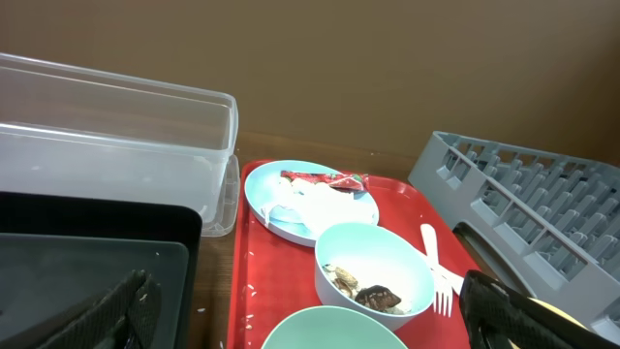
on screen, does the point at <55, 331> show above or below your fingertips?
Below.
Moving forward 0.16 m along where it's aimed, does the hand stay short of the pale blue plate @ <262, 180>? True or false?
True.
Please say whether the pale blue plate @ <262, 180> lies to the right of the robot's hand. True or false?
False.
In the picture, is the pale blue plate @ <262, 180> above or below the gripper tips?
Above.
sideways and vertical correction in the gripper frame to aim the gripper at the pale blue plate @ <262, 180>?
Left: 0.069 m, down: 0.130 m.
